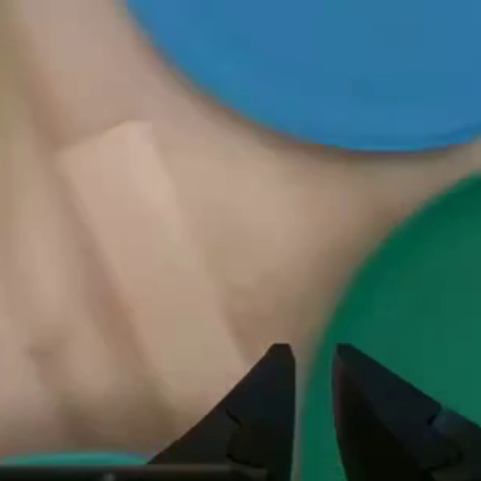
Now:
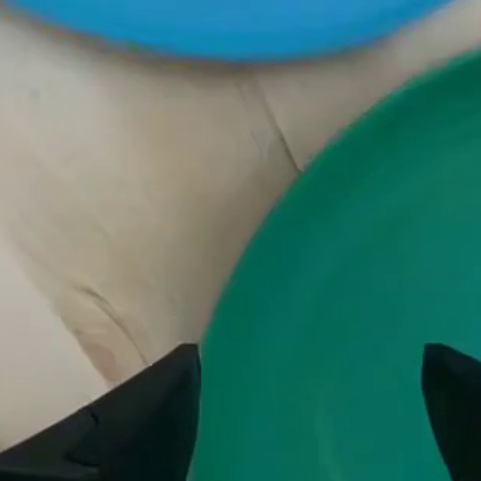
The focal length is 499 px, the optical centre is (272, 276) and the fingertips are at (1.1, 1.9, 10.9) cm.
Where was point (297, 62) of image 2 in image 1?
[404, 155]
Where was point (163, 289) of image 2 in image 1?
[297, 286]
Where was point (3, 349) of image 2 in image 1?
[181, 319]
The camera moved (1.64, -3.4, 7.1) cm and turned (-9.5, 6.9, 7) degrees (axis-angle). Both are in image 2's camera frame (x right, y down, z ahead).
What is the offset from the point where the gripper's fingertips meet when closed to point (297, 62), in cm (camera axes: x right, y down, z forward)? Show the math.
In image 1: (404, 155)
Lens distortion: small
Without the rotation = (404, 155) rotated by (9.5, -6.9, -7) degrees = (326, 55)
Disparity in x = 326 - 297 = 29 px
Pixels from centre = 326 - 272 = 54 px
Depth = (focal length · move right - pixels from centre · move ahead) / disparity = (499 · 1.64 - 54 · 7.1) / 29 = (818.36 - 383.4) / 29 = 434.96 / 29 = 15.0 cm
Right of the camera = (x - centre x) · depth / focal length = (297 - 272) · 15.0 / 499 = 0.8 cm
Down from the camera = (y - centre y) · depth / focal length = (62 - 276) · 15.0 / 499 = -6.4 cm
Offset = (right, down, depth) - fingertips = (0.8, -6.4, 15.0) - (1.1, 1.9, 10.9) = (-0.3, -8.3, 4.1) cm
Between the fingers? no
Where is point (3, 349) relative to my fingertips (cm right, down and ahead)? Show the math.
In image 1: (181, 319)
Lens distortion: small
Without the rotation = (181, 319) rotated by (9.5, -6.9, -7) degrees = (119, 251)
Disparity in x = 119 - 3 = 116 px
Pixels from centre = 119 - 272 = -153 px
Depth = (focal length · move right - pixels from centre · move ahead) / disparity = (499 · 1.64 - (-153) · 7.1) / 116 = (818.36 - (-1086.3)) / 116 = 1904.66 / 116 = 16.4 cm
Right of the camera = (x - centre x) · depth / focal length = (3 - 272) · 16.4 / 499 = -8.8 cm
Down from the camera = (y - centre y) · depth / focal length = (349 - 276) · 16.4 / 499 = 2.4 cm
Offset = (right, down, depth) - fingertips = (-8.8, 2.4, 16.4) - (1.1, 1.9, 10.9) = (-9.9, 0.5, 5.5) cm
Between the fingers? no
